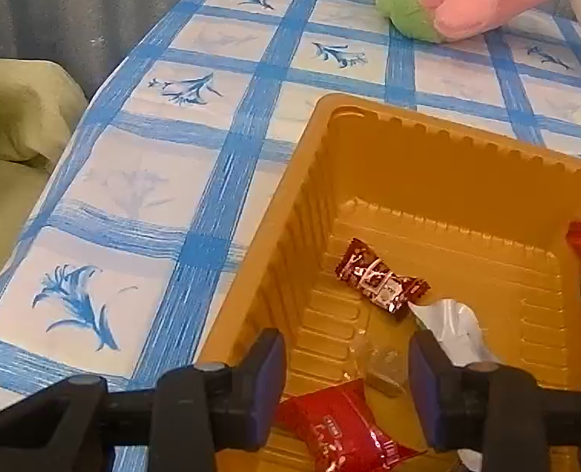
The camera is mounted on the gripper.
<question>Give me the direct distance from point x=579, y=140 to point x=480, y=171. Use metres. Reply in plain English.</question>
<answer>The distance of point x=579, y=140 from point x=480, y=171 is about 0.190 metres.</answer>
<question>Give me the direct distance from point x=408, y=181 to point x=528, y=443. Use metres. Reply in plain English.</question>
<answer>The distance of point x=408, y=181 from point x=528, y=443 is about 0.312 metres.</answer>
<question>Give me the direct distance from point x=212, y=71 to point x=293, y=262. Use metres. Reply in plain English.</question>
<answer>The distance of point x=212, y=71 from point x=293, y=262 is about 0.263 metres.</answer>
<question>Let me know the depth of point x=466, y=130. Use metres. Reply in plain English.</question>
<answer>Seen from the camera, point x=466, y=130 lies at a depth of 0.354 metres.</answer>
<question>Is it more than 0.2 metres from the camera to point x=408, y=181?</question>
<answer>Yes.</answer>
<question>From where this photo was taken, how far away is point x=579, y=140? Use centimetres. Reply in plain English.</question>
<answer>The camera is separated from point x=579, y=140 by 47.6 centimetres.</answer>
